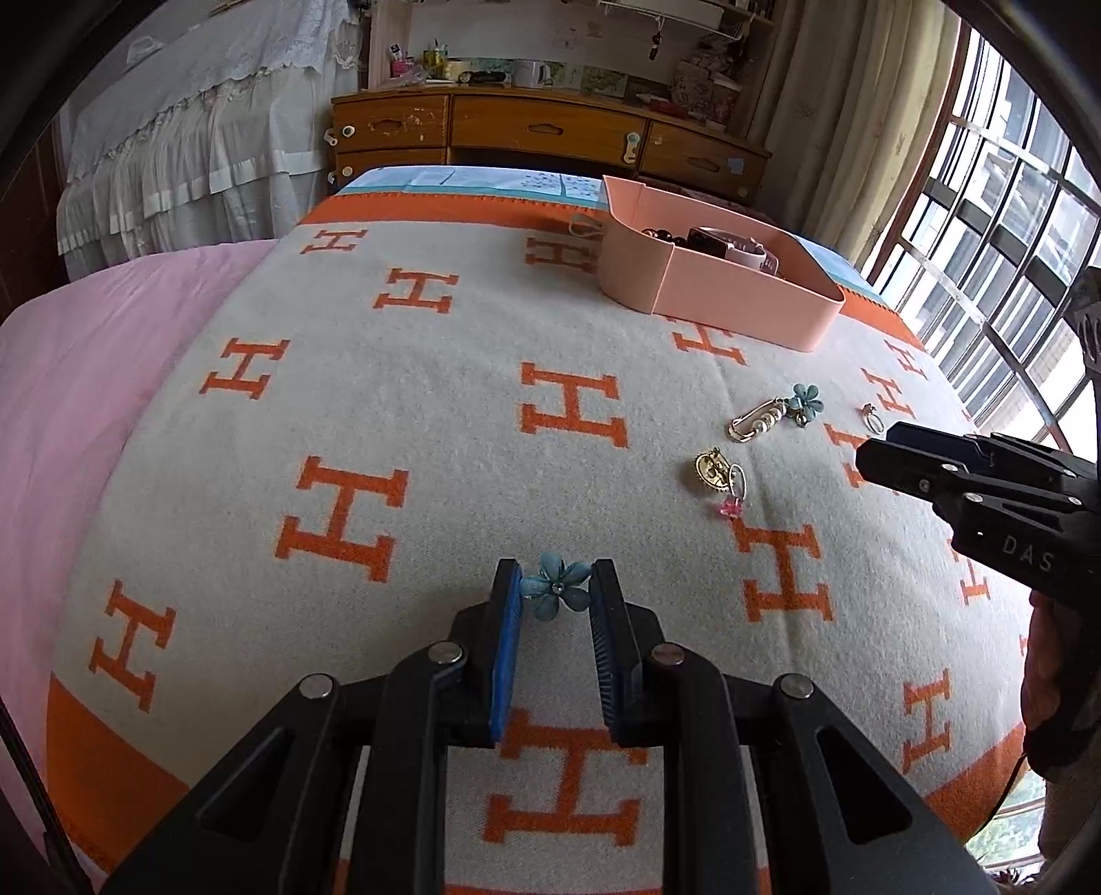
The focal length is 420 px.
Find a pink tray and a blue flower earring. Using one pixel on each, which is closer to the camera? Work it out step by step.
Pink tray: at (647, 275), depth ≈ 22.1 cm
Blue flower earring: at (556, 582), depth ≈ 12.8 cm
Compare the depths: 12.8 < 22.1
Closer: blue flower earring
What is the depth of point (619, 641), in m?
0.083
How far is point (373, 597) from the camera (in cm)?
12.6
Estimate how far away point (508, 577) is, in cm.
11.0
